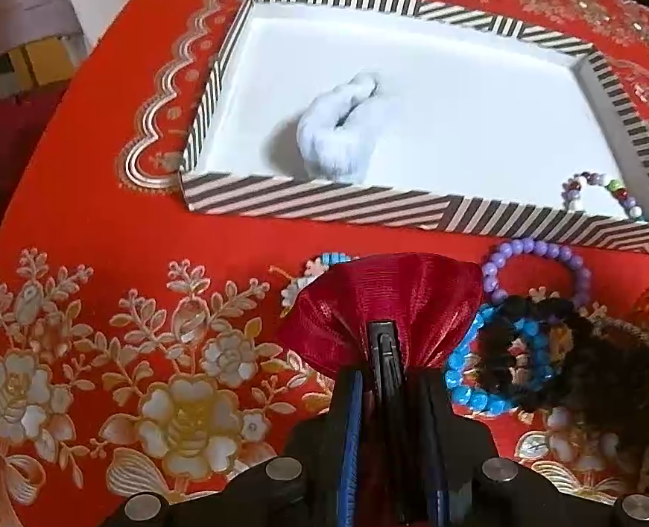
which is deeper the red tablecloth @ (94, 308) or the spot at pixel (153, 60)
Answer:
the spot at pixel (153, 60)
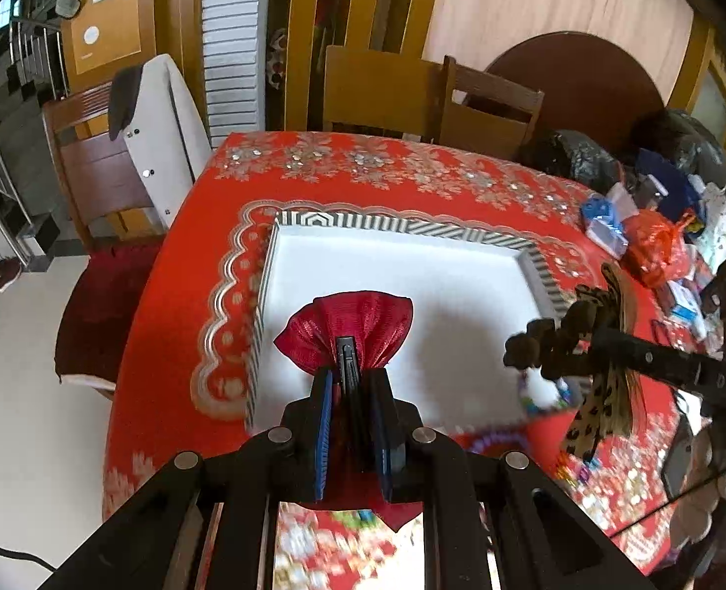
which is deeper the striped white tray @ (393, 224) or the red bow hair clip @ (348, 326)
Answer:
the striped white tray
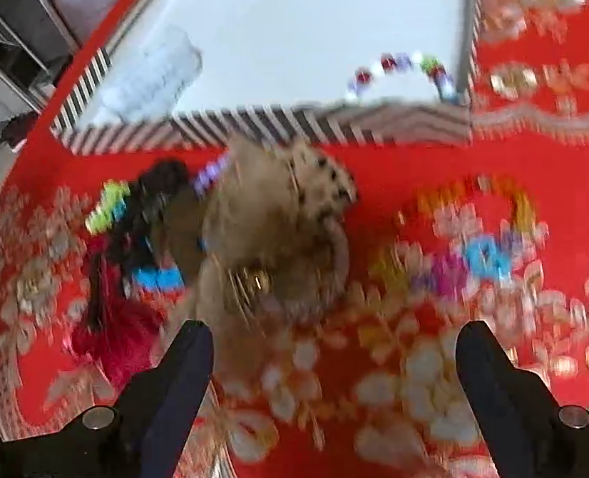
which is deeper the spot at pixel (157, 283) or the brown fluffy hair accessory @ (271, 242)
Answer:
the spot at pixel (157, 283)
